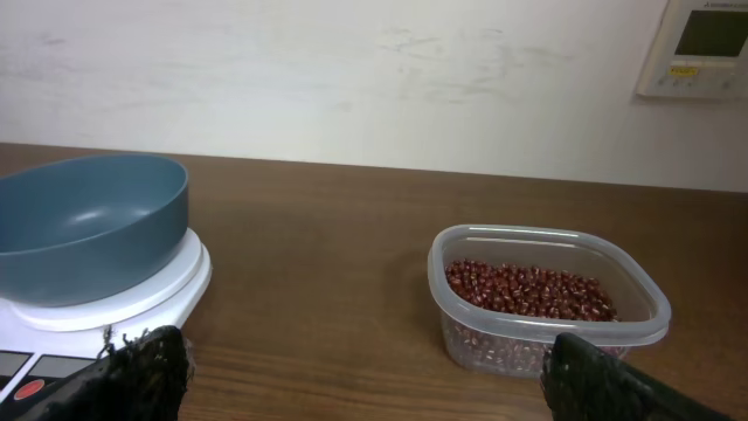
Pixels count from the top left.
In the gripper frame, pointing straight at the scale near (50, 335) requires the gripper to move down.
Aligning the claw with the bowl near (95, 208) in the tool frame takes 10.7 inches to the left and 3.2 inches down.
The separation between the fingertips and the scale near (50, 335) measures 11.9 inches.
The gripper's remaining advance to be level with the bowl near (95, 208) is 10.3 inches.
